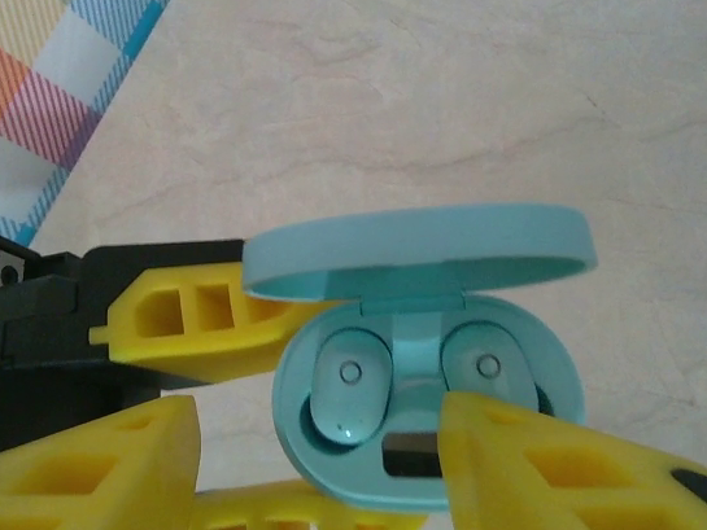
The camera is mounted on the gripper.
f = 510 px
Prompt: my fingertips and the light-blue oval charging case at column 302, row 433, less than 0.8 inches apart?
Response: Yep.

